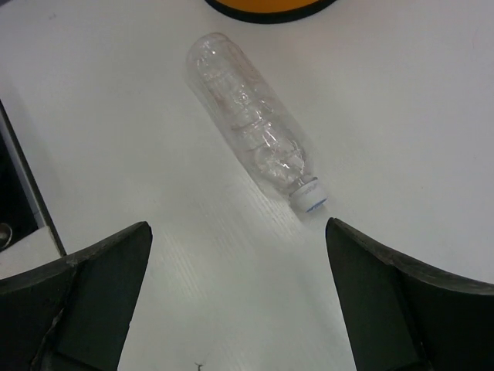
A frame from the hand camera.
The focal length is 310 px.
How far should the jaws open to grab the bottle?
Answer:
Probably around 0.075 metres.
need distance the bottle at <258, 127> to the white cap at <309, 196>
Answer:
roughly 0.105 metres
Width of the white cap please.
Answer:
About 0.030 metres, judging by the image.
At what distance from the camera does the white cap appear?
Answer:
Depth: 0.283 metres.
